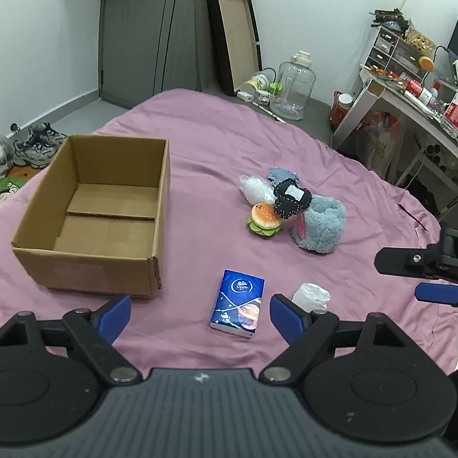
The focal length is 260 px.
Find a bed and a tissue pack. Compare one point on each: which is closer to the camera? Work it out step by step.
Bed: pixel (203, 148), depth ≈ 49.8 cm
Tissue pack: pixel (237, 303), depth ≈ 28.5 cm
Comparison: 28.5 < 49.8
Closer: tissue pack
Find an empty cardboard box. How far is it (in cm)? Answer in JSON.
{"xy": [98, 211], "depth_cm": 36.3}
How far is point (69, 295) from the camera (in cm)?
28.8
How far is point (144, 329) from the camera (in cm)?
27.6
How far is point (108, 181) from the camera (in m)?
0.393
